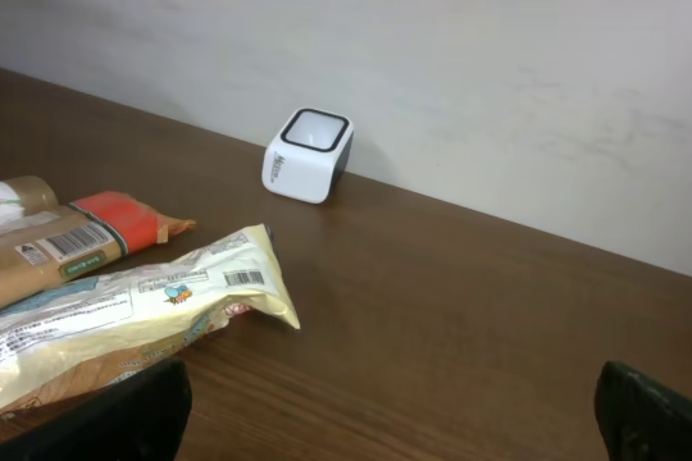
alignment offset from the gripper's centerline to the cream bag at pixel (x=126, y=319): left by 16.3 cm; down by 8.4 cm
